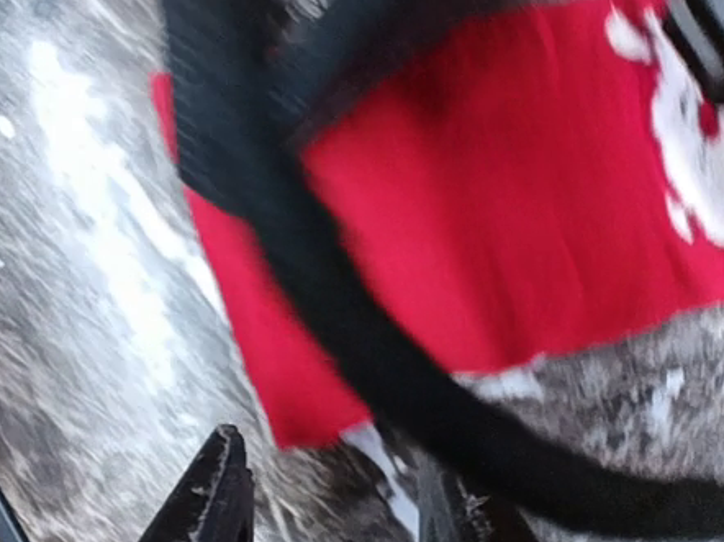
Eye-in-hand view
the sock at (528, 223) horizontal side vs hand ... right
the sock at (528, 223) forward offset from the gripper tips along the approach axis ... 5.2 cm
